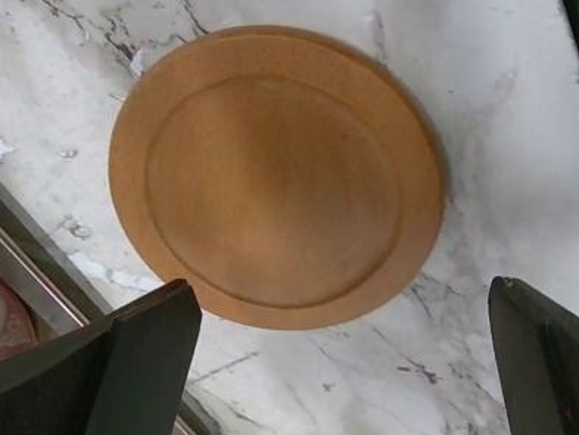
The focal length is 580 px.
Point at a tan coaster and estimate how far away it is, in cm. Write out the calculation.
Location: (279, 182)
Edges: (109, 177), (442, 177)
Size in pixels = 442 - 109 = 333 px
True size ≈ 8.9 cm
Distance = focal length · true size / size in pixels = 580 · 8.9 / 333 = 15.5 cm
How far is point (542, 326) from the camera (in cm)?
10.7
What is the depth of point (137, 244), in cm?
16.4
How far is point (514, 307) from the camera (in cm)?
12.5
